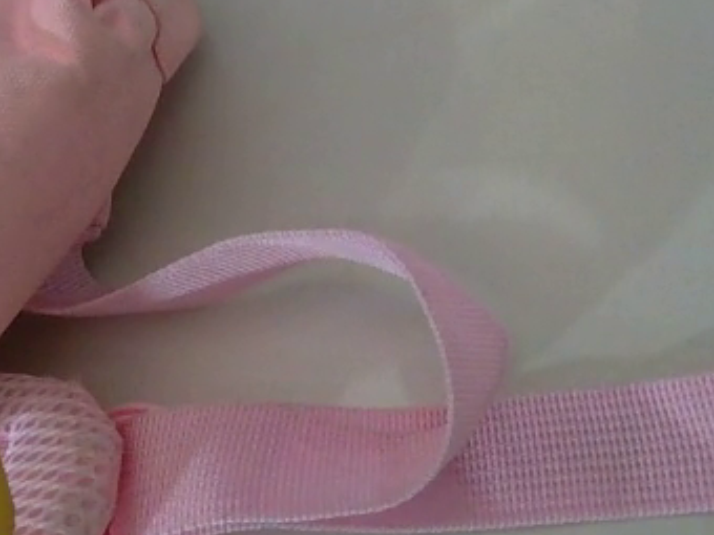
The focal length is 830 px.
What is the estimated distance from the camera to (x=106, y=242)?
0.204m

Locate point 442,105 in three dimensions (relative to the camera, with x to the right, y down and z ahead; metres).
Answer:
(0.021, -0.040, 0.202)

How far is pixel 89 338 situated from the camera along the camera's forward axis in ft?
0.624

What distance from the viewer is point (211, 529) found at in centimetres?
14.9

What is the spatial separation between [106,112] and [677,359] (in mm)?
122

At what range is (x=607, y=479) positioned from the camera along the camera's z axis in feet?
0.485

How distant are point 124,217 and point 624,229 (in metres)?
0.119

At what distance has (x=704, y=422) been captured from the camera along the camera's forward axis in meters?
0.148

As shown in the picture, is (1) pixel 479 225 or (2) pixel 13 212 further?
(1) pixel 479 225

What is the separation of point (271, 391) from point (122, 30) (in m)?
0.082

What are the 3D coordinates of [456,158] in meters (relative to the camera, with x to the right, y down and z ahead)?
(0.024, -0.026, 0.192)

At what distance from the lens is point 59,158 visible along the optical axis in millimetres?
158

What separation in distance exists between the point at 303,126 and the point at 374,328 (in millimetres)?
62

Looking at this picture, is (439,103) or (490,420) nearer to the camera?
(490,420)

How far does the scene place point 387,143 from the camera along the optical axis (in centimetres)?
20.0

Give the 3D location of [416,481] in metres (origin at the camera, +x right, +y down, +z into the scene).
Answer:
(0.011, 0.038, 0.150)

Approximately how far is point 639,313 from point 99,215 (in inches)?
4.59

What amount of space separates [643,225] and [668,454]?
0.049m

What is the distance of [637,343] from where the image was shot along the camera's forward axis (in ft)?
0.523

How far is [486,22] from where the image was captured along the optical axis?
213 millimetres

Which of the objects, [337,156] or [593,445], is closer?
[593,445]
